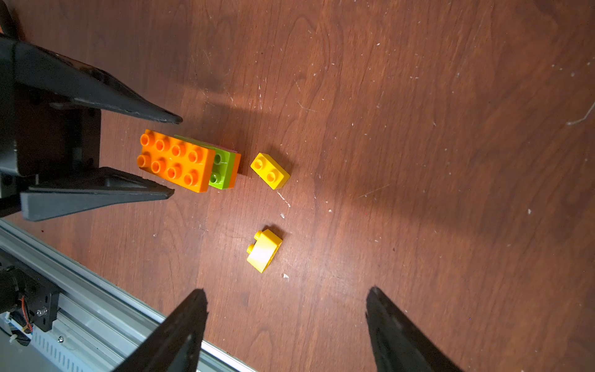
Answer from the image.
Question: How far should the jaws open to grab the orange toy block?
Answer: around 3.3 cm

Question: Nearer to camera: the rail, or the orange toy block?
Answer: the orange toy block

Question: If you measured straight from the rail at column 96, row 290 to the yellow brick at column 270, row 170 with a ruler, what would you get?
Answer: around 33.4 cm

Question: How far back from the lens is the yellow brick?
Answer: around 18.3 cm

